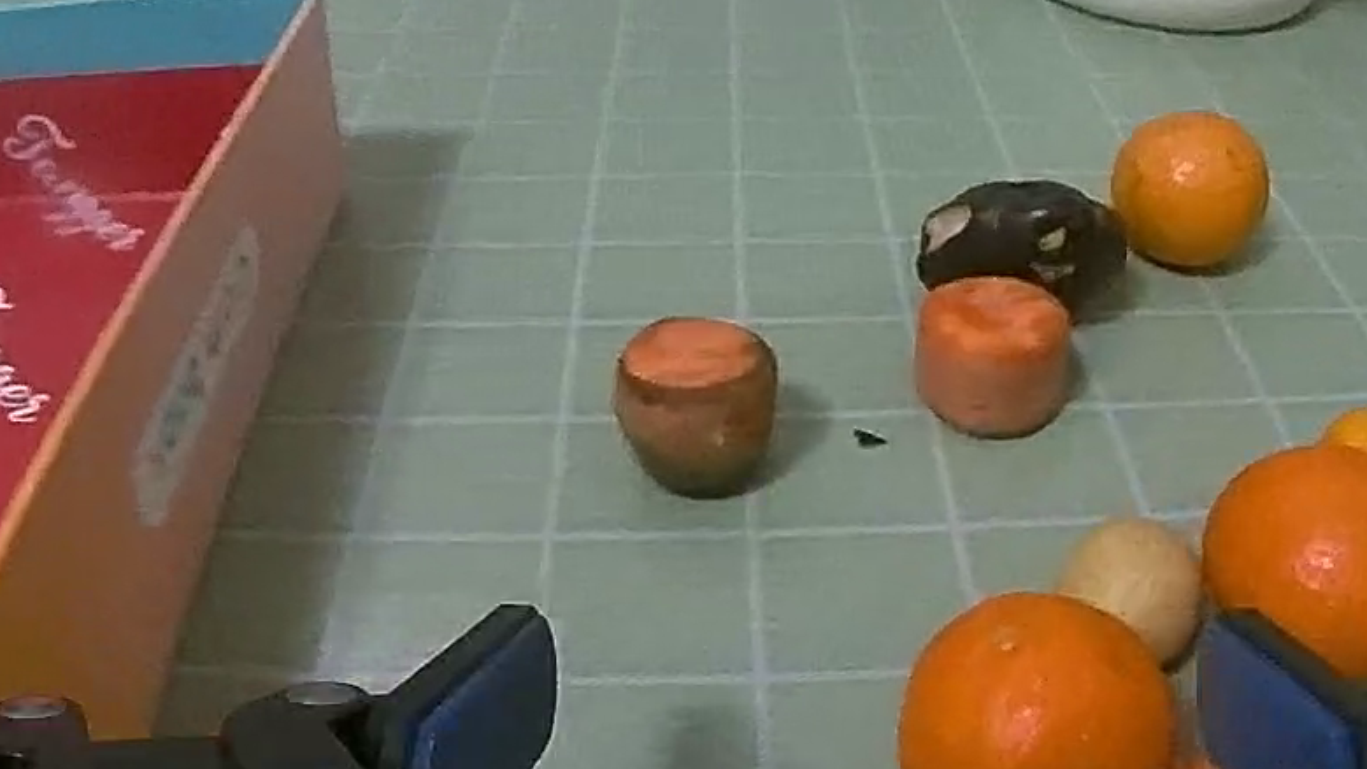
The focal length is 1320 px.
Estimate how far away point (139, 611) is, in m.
0.178
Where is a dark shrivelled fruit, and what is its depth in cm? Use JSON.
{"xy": [1016, 236], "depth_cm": 26.6}
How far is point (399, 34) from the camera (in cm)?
40.2
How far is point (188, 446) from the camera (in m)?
0.205
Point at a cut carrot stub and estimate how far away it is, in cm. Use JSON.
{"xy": [995, 353], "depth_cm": 24.6}
